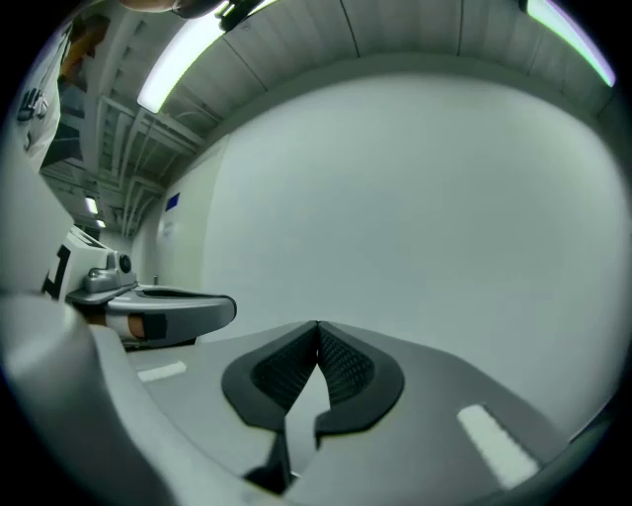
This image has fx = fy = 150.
Need the farther of point (202, 144) and point (260, 260) from the camera.
Answer: point (202, 144)
How far does the camera sit from point (453, 294)? Report lengths in inches. Just the number.
Answer: 11.7
Could you check if point (311, 114) is closer to the camera than 9 inches?
Answer: no
